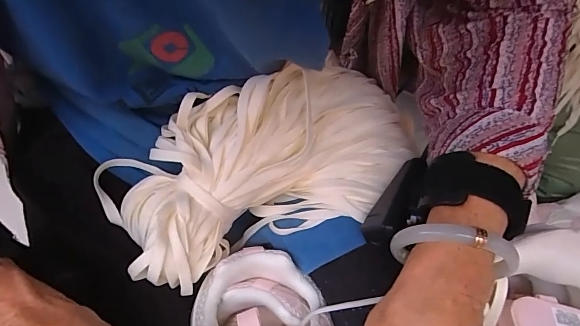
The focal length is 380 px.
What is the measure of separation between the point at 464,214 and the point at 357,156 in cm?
12.1

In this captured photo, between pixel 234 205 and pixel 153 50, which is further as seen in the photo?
pixel 234 205

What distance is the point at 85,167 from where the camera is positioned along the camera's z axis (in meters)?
0.315

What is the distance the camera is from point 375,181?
301mm

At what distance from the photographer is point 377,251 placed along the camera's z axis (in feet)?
0.897

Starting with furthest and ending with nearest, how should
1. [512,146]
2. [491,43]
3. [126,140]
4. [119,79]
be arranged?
[126,140], [119,79], [491,43], [512,146]

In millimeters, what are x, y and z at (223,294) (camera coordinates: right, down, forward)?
(-51, 101, 294)

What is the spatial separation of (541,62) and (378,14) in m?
0.124

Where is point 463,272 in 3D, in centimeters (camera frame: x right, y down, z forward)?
(8.8, 5.6, 19.4)

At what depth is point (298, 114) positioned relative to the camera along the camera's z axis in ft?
1.017

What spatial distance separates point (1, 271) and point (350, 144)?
0.243 meters

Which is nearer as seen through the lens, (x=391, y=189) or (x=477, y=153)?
(x=477, y=153)

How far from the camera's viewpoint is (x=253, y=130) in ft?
0.935

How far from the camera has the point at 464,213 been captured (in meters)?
0.204

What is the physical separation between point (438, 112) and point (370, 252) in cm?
11.2

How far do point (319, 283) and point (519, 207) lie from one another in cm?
15.0

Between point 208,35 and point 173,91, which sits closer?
point 208,35

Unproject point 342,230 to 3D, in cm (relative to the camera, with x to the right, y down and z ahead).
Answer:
(4.0, 5.2, 29.3)

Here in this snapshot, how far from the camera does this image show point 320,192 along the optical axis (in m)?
0.305

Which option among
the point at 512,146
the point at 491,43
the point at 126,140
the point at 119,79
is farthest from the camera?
the point at 126,140

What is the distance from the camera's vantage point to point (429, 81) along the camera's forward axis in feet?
1.031

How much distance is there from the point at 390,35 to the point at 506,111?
0.116m

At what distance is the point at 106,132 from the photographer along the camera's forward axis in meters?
0.314
